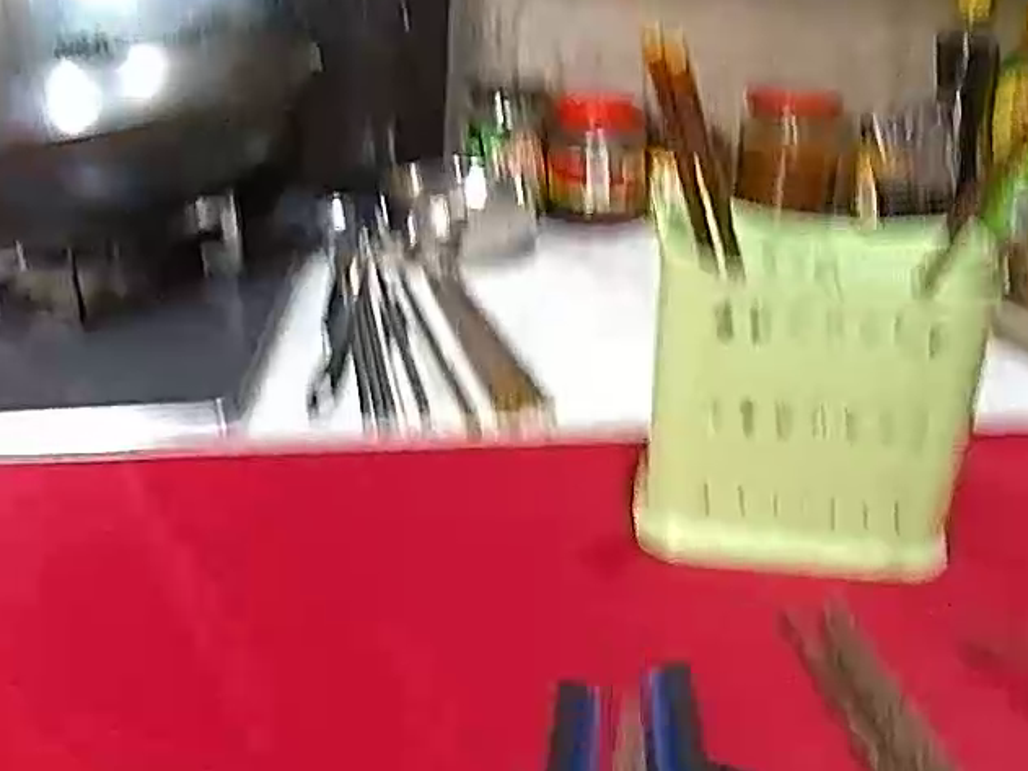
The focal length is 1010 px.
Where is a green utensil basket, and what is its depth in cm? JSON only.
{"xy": [810, 413], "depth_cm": 40.2}
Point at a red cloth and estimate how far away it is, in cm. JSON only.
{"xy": [43, 757], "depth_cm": 30.1}
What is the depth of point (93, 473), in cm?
45.9
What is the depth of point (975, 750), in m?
0.336
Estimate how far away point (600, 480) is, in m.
0.486
